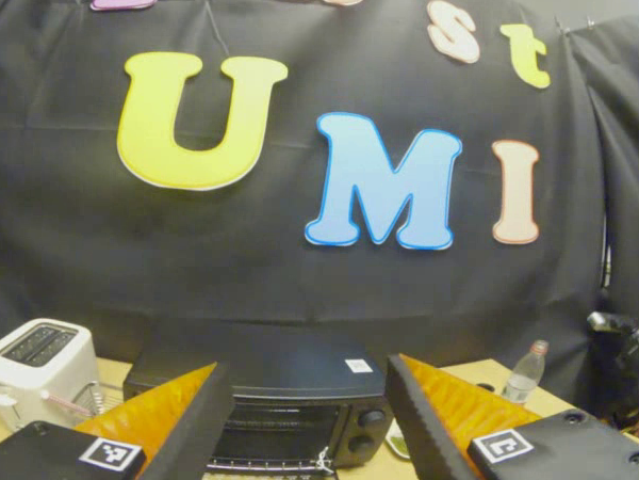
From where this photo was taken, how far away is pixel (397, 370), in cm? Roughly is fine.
14 cm
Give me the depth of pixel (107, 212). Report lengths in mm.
593 mm
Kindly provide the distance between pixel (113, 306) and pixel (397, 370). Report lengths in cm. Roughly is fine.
69 cm
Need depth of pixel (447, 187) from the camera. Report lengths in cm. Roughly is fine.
77 cm
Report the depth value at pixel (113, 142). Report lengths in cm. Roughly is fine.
58 cm
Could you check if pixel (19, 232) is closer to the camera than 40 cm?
No
